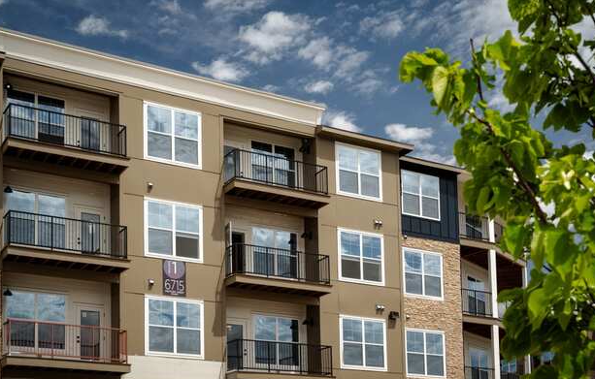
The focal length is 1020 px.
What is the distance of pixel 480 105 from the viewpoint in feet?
16.8

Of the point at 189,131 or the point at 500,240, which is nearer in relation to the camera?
the point at 500,240

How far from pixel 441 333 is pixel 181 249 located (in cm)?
1155

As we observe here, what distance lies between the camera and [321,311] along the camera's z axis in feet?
117

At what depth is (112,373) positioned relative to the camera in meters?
29.9

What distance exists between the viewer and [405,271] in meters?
38.6

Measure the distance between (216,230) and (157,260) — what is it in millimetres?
2530

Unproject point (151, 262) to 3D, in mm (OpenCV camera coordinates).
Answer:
(-4564, 2282, 32039)

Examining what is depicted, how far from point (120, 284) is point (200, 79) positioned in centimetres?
763

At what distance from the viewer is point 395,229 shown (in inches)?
1513

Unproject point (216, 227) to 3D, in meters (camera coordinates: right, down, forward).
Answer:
(-2.67, 1.26, 33.87)

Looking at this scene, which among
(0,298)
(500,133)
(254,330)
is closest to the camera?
(500,133)

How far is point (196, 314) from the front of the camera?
32.7 metres

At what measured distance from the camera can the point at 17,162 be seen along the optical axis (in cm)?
3035

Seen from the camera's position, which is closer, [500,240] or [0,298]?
[500,240]

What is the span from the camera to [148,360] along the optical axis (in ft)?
102

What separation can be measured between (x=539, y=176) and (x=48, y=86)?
2846 centimetres

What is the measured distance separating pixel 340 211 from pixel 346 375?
19.4ft

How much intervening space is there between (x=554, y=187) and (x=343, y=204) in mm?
32735

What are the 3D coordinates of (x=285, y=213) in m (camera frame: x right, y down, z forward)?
(-0.41, 0.85, 35.82)

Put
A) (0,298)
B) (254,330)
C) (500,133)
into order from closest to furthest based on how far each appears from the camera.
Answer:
(500,133) → (0,298) → (254,330)

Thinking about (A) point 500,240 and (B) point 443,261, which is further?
(B) point 443,261

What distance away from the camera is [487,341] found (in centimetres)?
4420
